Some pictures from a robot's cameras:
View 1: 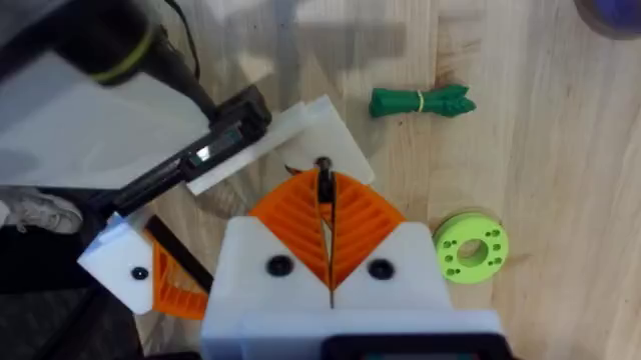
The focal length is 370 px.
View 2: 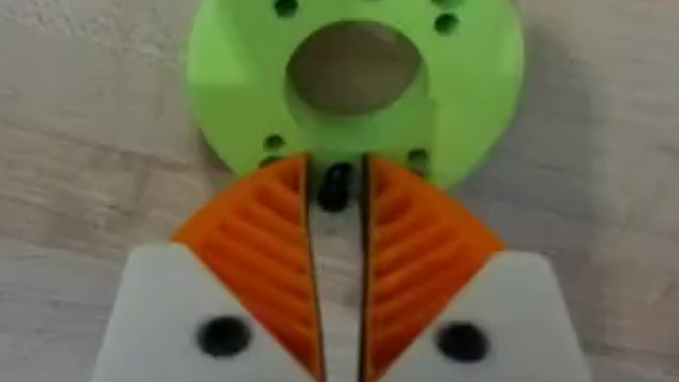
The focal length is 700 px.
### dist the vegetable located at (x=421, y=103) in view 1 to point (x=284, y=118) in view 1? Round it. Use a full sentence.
A string stretched from the vegetable located at (x=421, y=103) in view 1 to point (x=284, y=118) in view 1 would measure 20 centimeters.

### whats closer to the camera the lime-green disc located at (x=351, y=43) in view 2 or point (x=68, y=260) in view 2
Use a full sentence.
Comparing the lime-green disc located at (x=351, y=43) in view 2 with point (x=68, y=260) in view 2, the nearer to the camera is the lime-green disc located at (x=351, y=43) in view 2.

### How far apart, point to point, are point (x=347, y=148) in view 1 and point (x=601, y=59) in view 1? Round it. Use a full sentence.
Taking depth into account, point (x=347, y=148) in view 1 and point (x=601, y=59) in view 1 are 34 centimeters apart.

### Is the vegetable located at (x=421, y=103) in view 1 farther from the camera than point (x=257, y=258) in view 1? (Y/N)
Y.

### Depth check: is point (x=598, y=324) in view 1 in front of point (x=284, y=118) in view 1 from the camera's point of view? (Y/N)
N.

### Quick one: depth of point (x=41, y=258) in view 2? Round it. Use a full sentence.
Along the camera's viewing axis, point (x=41, y=258) in view 2 is 24 centimeters out.

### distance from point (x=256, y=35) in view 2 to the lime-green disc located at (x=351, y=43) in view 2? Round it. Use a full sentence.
distance from point (x=256, y=35) in view 2 to the lime-green disc located at (x=351, y=43) in view 2 is roughly 3 centimeters

